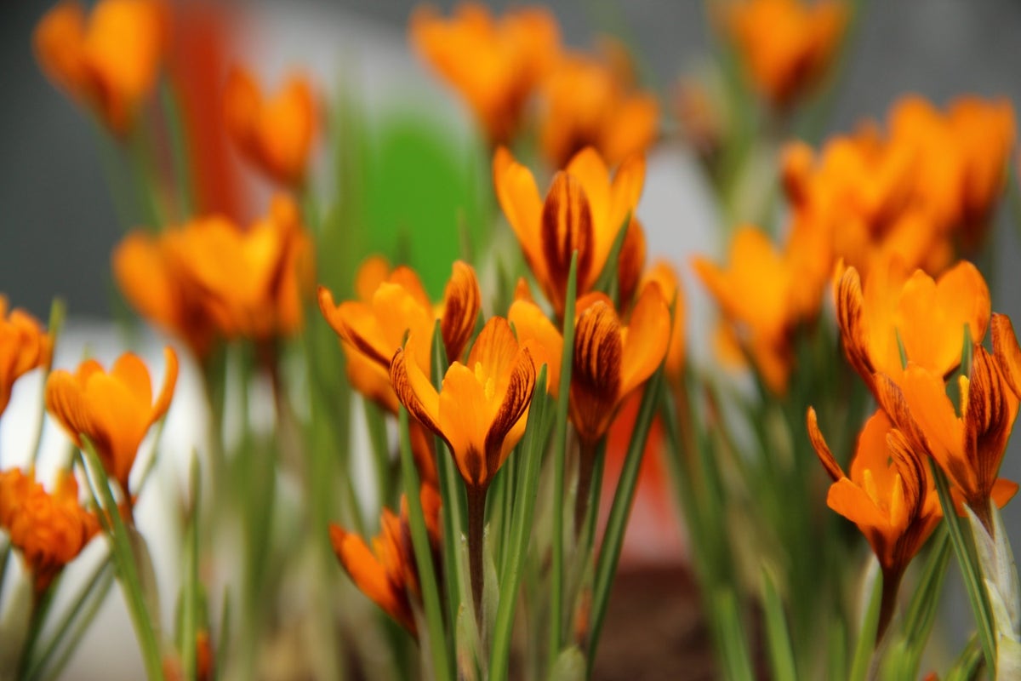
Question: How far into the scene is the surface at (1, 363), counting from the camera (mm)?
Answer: About 299 millimetres from the camera.

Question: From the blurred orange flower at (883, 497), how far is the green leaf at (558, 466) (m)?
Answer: Around 0.067 metres, point to point.

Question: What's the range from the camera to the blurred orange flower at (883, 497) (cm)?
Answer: Looks like 27.8 centimetres.

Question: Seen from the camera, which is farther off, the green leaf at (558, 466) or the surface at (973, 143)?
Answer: Looks like the surface at (973, 143).

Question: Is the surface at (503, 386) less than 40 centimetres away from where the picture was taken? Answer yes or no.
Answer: Yes

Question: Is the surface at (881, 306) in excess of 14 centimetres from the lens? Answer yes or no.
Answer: Yes

